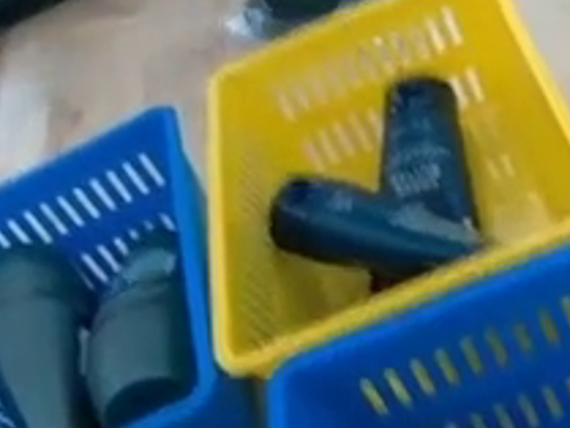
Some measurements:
Operator: Using depth, how far is the point at (568, 194) from the point at (456, 320)?
Options: 21.4 centimetres | 6.1 centimetres | 11.4 centimetres
Robot: 6.1 centimetres
Operator: How far is the point at (454, 113) from where the picture was taken?
Options: 33.0 centimetres | 72.4 centimetres | 107.1 centimetres | 48.9 centimetres
Robot: 33.0 centimetres
Operator: How far would I have to move to get from the point at (320, 164) to the point at (238, 85) in a straight line?
Options: 6.1 centimetres | 4.3 centimetres | 8.8 centimetres
Robot: 4.3 centimetres
Operator: What's the depth of the point at (53, 350) in this frame?
Options: 30.9 centimetres | 14.0 centimetres | 67.8 centimetres
Robot: 30.9 centimetres
